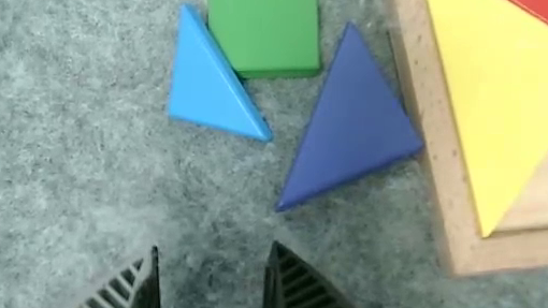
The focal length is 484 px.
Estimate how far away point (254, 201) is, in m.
0.15
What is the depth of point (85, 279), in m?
0.15
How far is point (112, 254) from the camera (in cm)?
15.3
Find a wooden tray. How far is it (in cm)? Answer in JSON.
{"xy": [445, 176], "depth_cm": 14.5}
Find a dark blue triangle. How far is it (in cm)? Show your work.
Position in the image: (348, 118)
Endpoints: (312, 116), (415, 155)
Apparent size = sqrt((415 - 312)**2 + (155 - 116)**2) = 110 px
Actual size ~ 3.3 cm
Distance = focal length * actual size / apparent size = 484 * 3.3 / 110 = 14.5 cm
